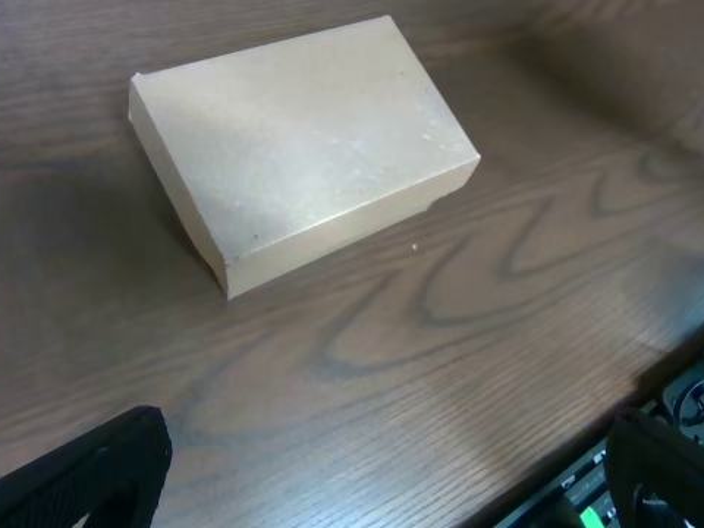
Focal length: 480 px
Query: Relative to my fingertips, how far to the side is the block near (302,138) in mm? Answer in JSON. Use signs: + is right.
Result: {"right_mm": -53}
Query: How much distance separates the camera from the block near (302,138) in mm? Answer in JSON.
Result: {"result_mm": 311}
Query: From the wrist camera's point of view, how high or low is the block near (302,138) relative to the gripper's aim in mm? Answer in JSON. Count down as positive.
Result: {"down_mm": -10}
